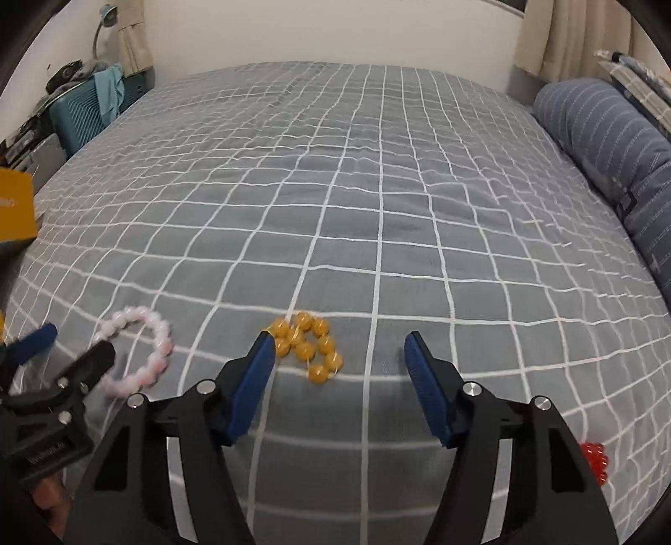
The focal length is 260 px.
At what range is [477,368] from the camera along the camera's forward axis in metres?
0.128

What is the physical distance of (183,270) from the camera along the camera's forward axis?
0.547ft

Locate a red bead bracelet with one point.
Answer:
[593,459]

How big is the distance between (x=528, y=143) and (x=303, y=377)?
0.692m

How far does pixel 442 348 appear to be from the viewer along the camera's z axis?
0.453 feet

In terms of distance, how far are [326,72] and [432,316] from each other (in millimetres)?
782

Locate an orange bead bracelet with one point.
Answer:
[310,345]

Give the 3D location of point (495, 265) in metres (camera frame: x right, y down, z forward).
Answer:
(0.127, -0.006, 0.189)

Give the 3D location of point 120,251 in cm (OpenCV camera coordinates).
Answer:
(-20.7, -2.0, 17.5)

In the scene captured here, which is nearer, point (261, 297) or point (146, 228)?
point (261, 297)

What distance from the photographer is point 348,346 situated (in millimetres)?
138

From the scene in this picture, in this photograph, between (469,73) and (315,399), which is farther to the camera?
(469,73)

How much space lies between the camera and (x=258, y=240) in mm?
192

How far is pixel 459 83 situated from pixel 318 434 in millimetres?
923

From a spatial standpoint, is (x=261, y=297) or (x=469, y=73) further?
(x=469, y=73)

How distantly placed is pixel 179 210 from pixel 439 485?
0.295 metres

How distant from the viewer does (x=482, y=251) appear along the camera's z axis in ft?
0.658

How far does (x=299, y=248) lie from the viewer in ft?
0.619

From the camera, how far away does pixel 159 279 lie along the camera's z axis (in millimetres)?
159

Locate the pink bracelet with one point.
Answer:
[139,352]
